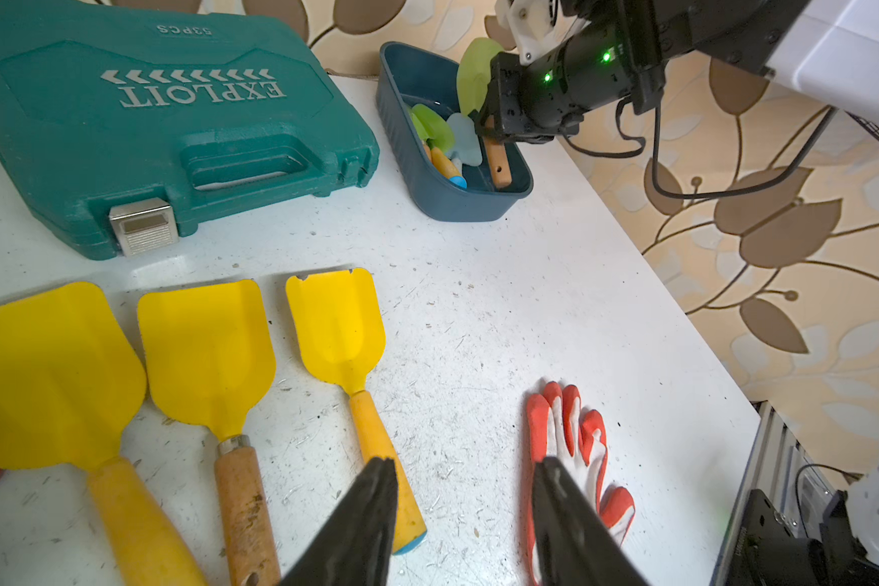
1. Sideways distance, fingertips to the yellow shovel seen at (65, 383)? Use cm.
Left: 22.7 cm
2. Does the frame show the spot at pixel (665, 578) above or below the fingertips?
Below
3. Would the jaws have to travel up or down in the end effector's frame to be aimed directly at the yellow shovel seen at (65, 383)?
Down
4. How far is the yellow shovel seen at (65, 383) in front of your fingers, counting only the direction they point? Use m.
Around 0.085 m
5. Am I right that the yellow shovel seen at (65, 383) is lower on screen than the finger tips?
No
